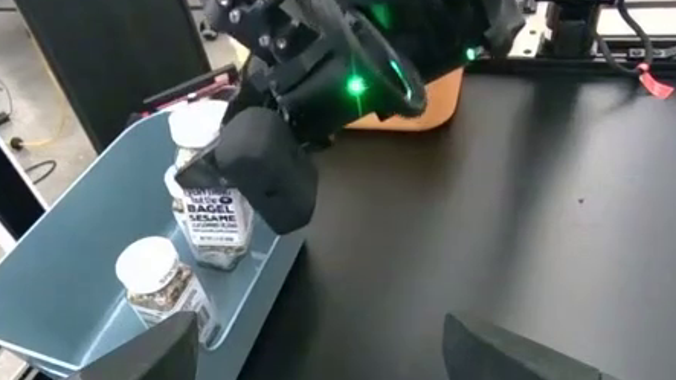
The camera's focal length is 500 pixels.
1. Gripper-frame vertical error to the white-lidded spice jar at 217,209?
Down 42 millimetres
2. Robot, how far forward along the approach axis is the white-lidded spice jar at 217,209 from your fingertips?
246 millimetres
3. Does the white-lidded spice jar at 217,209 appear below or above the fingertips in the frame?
Above
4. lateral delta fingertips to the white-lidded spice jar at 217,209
Left 54 millimetres
